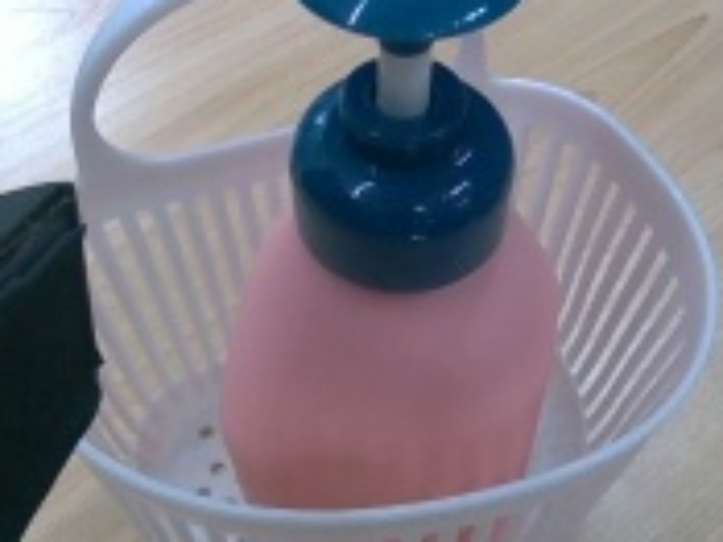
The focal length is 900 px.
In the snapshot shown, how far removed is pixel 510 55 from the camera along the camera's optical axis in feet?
1.159

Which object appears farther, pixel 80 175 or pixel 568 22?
pixel 568 22

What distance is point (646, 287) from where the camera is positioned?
0.202 m

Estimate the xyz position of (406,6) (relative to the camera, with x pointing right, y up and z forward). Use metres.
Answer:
(0.006, 0.034, 0.115)

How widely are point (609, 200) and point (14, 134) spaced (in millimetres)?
225

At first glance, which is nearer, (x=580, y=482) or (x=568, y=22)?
(x=580, y=482)

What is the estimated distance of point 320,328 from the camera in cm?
15.9

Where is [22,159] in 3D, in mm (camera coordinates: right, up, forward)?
(-121, 40, 326)

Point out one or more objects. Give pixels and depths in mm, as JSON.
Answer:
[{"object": "white basket", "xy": [634, 370], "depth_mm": 211}]

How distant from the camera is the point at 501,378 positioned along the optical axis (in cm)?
16.3

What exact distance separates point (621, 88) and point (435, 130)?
22.7 cm

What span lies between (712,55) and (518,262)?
9.23 inches

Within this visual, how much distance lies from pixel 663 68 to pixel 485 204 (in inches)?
9.36

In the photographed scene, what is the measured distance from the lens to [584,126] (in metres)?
0.205

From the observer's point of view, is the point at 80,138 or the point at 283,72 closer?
the point at 80,138

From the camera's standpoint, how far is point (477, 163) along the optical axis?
0.465 ft

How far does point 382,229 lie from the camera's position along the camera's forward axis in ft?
0.463

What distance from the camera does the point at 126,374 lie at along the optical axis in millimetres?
235
